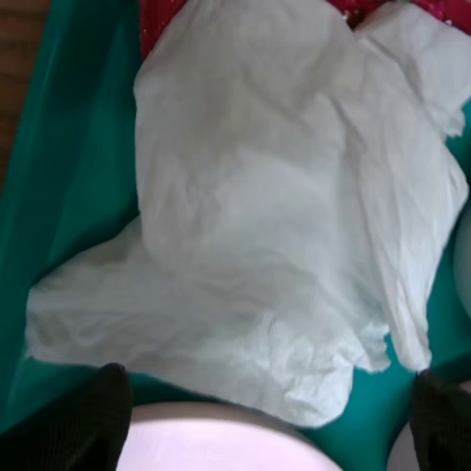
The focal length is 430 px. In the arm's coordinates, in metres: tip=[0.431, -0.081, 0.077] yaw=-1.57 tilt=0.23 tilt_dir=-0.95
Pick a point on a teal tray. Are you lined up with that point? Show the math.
Teal tray: pixel (67, 204)
Going straight down, the gripper lands at: (242, 288)
Error right in the picture ≈ -0.059 m
Error up in the picture ≈ 0.025 m
Picture right, in the arm's axes = (cos(yaw), sin(yaw)) = (cos(-1.57), sin(-1.57)) = (0.001, -1.000)
Picture up, in the arm's axes = (-sin(yaw), cos(yaw)) = (1.000, 0.001)
Move = error right × picture right + error up × picture up = -0.059 × (0.001, -1.000) + 0.025 × (1.000, 0.001) = (0.025, 0.059) m
New position = tip + move = (0.431, -0.081) + (0.025, 0.059) = (0.456, -0.022) m
Distance to move = √(0.025² + 0.059²) = 0.064 m
Lined up (within 0.02 m)? 0.064 ≥ 0.02, so no
